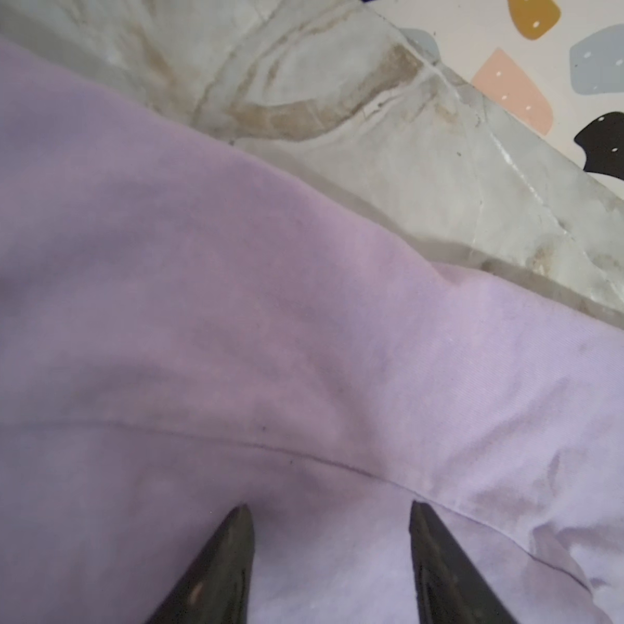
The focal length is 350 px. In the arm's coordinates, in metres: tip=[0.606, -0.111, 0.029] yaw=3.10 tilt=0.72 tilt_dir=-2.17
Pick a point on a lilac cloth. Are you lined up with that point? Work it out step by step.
Lilac cloth: at (137, 341)
Going straight down, the gripper lands at: (312, 514)
Error right in the image ≈ -0.048 m
Error up in the image ≈ 0.047 m
Image right, in the arm's axes = (cos(yaw), sin(yaw)) = (cos(3.10), sin(3.10)) = (-0.999, 0.042)
Image up, in the arm's axes = (-sin(yaw), cos(yaw)) = (-0.042, -0.999)
Move = error right × image right + error up × image up = -0.048 × (-0.999, 0.042) + 0.047 × (-0.042, -0.999) = (0.046, -0.049) m
New position = tip + move = (0.606, -0.111) + (0.046, -0.049) = (0.652, -0.160) m
Length of the move = √(0.046² + (-0.049)²) = 0.067 m
Lined up (within 0.02 m)? 0.067 ≥ 0.02, so no
